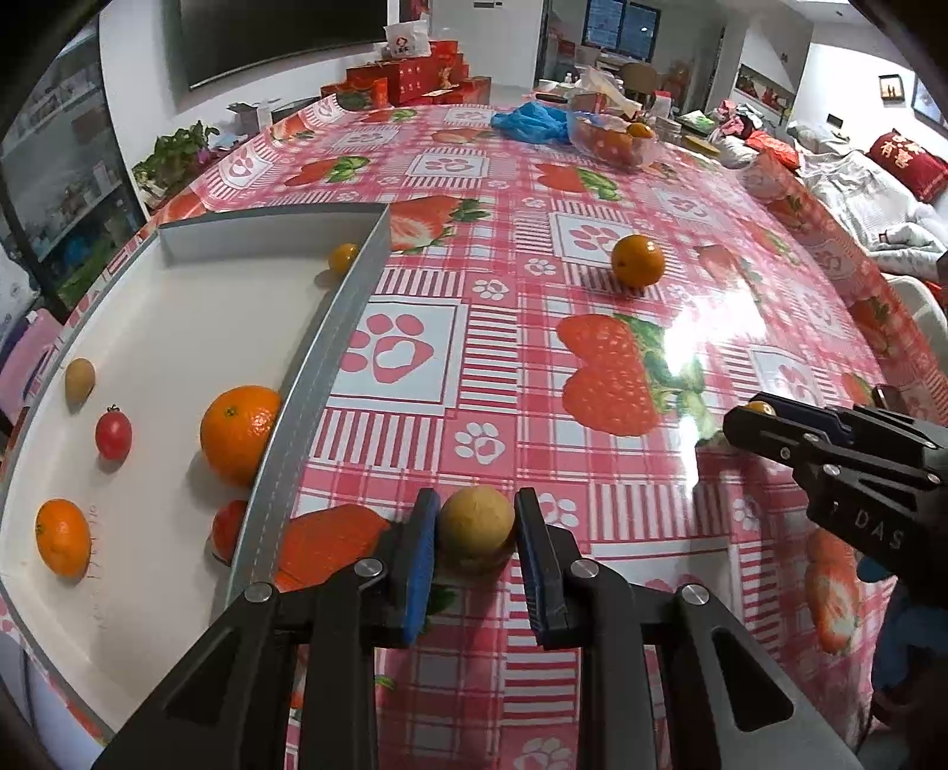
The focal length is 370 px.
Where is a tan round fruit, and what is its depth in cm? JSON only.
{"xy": [475, 519], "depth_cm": 10.2}
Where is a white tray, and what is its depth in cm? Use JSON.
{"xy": [225, 300], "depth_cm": 18.4}
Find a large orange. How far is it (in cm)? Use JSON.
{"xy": [238, 420], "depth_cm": 10.6}
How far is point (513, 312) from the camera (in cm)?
18.9
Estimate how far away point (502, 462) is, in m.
0.14
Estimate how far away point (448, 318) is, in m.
0.18
